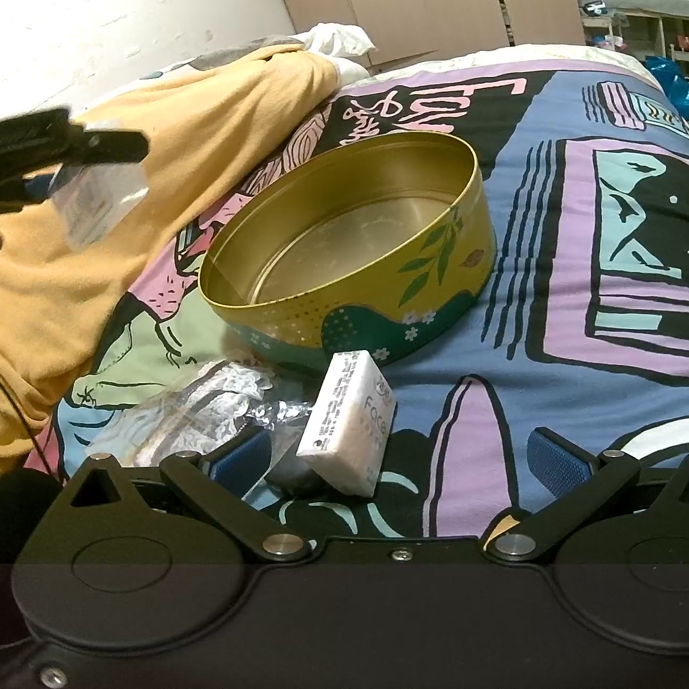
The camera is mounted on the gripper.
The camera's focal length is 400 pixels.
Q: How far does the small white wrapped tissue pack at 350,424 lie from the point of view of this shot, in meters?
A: About 0.205 meters.
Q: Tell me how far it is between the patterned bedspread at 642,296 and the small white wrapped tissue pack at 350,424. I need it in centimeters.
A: About 22.6 centimeters.
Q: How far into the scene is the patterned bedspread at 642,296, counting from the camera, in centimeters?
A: About 25.5 centimeters.
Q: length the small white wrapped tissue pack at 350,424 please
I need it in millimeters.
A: About 80 millimeters.
